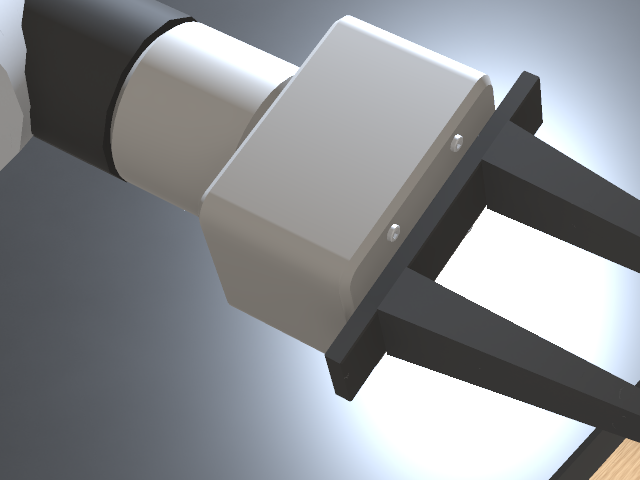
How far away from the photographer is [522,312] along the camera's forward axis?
82.9 cm

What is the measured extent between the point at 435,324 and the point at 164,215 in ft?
1.174

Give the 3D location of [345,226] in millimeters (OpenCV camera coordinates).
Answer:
(7, -4, 535)

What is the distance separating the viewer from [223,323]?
82.5 cm

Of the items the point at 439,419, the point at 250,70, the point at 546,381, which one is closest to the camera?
the point at 546,381

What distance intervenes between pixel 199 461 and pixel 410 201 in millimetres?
257

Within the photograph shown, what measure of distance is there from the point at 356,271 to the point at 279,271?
2.5cm

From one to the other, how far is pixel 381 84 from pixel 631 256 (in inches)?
3.41

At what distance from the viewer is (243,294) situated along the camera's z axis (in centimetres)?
57.5

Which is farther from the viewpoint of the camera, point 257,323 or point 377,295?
point 257,323

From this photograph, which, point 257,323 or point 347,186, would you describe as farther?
point 257,323

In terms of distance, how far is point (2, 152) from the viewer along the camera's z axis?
60.9 cm

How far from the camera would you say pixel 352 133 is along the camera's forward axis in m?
0.551

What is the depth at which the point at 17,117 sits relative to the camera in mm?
595

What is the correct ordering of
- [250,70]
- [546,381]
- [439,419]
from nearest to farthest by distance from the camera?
1. [546,381]
2. [250,70]
3. [439,419]

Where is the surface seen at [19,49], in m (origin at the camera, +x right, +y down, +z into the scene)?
(-0.091, -0.058, 0.590)

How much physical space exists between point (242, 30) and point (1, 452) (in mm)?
291

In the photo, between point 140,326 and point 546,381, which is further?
point 140,326

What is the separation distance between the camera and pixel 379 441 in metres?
0.776

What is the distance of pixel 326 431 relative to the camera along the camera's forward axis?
0.781m

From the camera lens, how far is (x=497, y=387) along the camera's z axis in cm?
54.4

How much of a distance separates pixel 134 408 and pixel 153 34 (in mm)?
245

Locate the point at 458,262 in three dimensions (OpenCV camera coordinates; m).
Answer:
(0.061, 0.010, 0.852)
